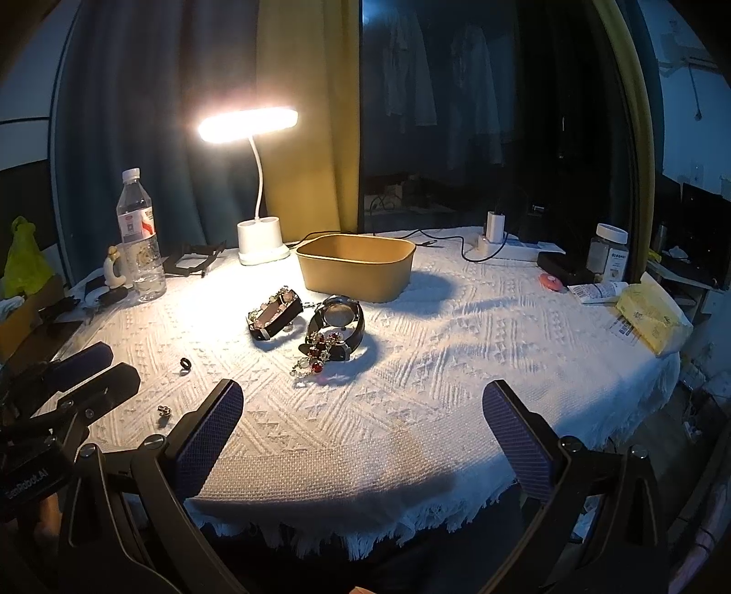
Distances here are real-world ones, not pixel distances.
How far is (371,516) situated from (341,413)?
0.280 feet

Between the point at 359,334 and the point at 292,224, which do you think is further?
the point at 292,224

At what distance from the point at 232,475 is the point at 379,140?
773 millimetres

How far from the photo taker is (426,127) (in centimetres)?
70.0

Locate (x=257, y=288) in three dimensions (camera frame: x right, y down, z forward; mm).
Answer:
(-167, -22, 418)

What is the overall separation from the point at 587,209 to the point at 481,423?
98.2 cm

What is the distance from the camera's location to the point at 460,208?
0.755 metres

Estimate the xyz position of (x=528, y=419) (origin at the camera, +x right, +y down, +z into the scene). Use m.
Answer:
(0.054, 0.039, 0.075)

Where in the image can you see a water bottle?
(140, 238)

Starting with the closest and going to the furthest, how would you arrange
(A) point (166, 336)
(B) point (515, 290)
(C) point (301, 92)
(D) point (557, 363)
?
1. (D) point (557, 363)
2. (A) point (166, 336)
3. (B) point (515, 290)
4. (C) point (301, 92)

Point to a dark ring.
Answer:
(183,363)

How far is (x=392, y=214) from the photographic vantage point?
695 mm

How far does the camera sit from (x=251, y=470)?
0.155 metres

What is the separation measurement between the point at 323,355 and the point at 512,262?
0.423 metres

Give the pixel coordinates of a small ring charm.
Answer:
[163,411]

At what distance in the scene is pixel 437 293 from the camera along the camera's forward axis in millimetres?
382

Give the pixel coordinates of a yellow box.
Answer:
(357,267)

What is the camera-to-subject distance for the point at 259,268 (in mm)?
494

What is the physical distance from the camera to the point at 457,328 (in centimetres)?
30.4

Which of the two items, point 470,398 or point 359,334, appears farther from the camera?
point 359,334

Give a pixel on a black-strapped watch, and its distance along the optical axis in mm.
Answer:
(338, 320), 305 mm

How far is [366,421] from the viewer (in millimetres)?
199

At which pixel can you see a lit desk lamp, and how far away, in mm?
(263,247), 549 mm
